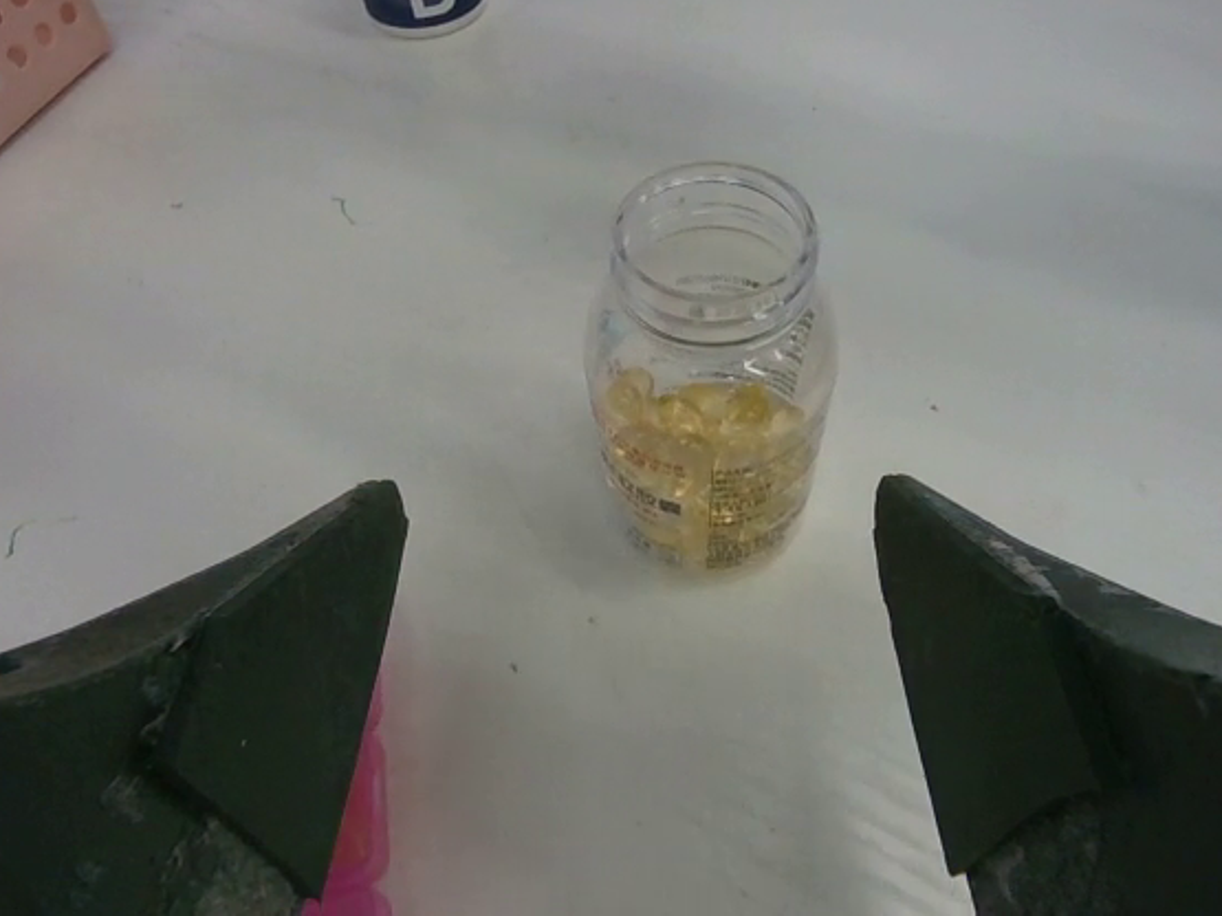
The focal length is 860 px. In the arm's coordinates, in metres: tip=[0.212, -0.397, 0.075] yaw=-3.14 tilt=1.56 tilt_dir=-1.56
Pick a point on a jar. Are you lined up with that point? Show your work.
Jar: at (712, 337)
Going straight down, the gripper lands at: (652, 639)
Offset right in the picture ≈ 0.014 m
Offset up in the picture ≈ 0.019 m
Picture right, in the arm's axes = (cos(yaw), sin(yaw)) = (cos(-3.14), sin(-3.14)) = (-1.000, -0.002)
Picture up, in the arm's axes = (-sin(yaw), cos(yaw)) = (0.002, -1.000)
Move = offset right × picture right + offset up × picture up = 0.014 × (-1.000, -0.002) + 0.019 × (0.002, -1.000) = (-0.014, -0.019) m
Goal = tip + move = (0.212, -0.397) + (-0.014, -0.019) = (0.198, -0.416) m
Distance to move = √((-0.014)² + (-0.019)²) = 0.024 m
Lined up (within 0.02 m)? 0.024 ≥ 0.02, so no
